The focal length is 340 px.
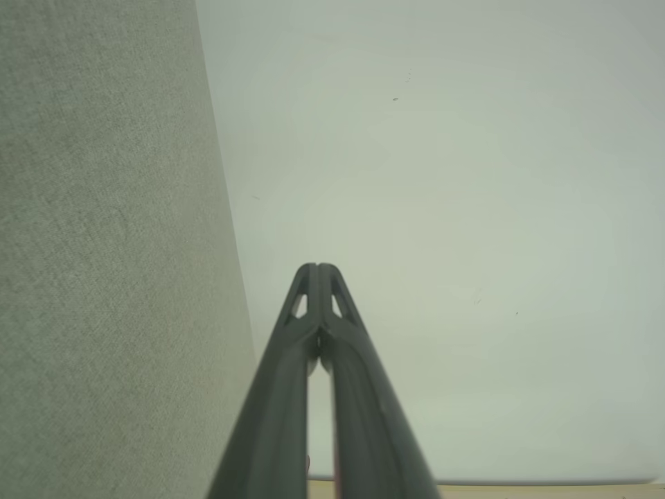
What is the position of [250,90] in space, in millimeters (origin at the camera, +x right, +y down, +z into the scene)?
(-128, -250, 524)

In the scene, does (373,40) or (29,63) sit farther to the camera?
(373,40)

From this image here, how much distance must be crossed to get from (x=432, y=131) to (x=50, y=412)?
549mm

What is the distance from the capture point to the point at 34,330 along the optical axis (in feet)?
0.439

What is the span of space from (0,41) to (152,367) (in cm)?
20.2

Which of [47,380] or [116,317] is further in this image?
[116,317]

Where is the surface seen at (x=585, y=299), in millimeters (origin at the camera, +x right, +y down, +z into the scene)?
(473, 94, 647)

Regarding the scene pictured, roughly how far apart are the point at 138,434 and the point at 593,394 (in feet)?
3.023

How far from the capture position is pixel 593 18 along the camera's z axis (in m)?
0.451

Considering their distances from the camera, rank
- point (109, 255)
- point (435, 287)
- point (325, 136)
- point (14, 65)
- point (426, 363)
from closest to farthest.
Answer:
1. point (14, 65)
2. point (109, 255)
3. point (325, 136)
4. point (435, 287)
5. point (426, 363)

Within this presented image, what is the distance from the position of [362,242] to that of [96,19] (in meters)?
0.492

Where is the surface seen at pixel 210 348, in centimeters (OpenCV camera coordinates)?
(-13.0, 10.7, 34.6)

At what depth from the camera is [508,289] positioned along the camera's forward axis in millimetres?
648

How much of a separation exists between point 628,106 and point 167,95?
60.6 cm

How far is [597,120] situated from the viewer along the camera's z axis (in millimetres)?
508

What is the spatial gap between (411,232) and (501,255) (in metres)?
0.166

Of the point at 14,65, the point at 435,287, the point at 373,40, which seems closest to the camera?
the point at 14,65

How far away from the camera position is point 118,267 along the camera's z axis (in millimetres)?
190

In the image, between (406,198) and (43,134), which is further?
(406,198)

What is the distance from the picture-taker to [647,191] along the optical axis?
0.550m

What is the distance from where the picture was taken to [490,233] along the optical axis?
59.6 cm

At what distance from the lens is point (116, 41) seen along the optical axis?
0.189m

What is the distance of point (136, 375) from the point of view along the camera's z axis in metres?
0.208
